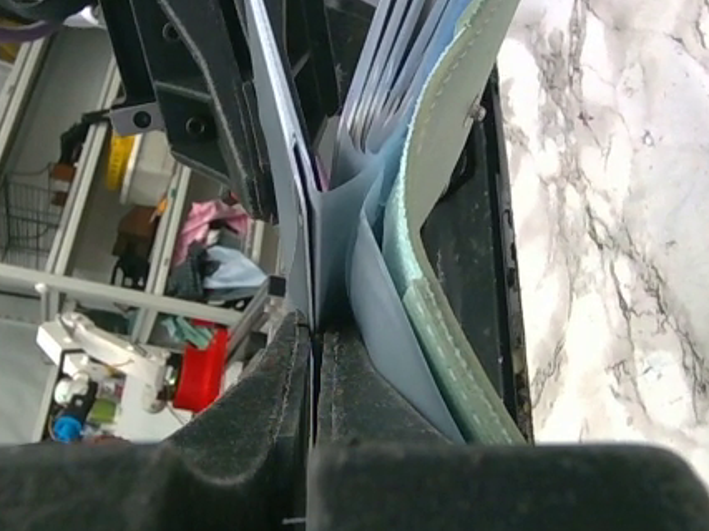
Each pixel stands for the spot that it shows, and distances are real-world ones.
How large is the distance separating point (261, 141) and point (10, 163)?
2.493m

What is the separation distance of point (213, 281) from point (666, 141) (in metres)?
1.989

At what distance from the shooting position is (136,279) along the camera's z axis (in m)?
2.373

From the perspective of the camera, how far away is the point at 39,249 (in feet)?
7.714

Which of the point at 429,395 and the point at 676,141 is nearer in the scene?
the point at 429,395

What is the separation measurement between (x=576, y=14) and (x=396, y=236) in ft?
1.100

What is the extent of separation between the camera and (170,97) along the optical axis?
207 mm

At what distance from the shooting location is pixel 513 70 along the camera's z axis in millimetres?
460

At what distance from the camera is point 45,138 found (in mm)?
2410

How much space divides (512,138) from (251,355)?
0.704 m

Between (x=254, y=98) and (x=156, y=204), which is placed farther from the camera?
(x=156, y=204)

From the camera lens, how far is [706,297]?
26.7 centimetres

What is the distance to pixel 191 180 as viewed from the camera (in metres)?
2.432

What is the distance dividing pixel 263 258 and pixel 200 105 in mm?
2110

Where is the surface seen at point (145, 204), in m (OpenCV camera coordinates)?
(-0.801, -0.233, 2.480)

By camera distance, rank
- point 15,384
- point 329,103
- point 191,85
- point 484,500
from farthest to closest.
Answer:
1. point 15,384
2. point 329,103
3. point 191,85
4. point 484,500

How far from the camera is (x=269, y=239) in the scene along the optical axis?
2345mm

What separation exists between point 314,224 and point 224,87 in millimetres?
48

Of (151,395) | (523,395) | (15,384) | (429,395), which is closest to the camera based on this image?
(429,395)

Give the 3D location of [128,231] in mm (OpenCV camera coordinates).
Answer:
(-856, -130, 2460)

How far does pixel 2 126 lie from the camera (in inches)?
87.77

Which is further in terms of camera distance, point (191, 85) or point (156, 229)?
point (156, 229)

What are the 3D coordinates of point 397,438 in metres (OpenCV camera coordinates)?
(0.005, 0.021, 0.078)
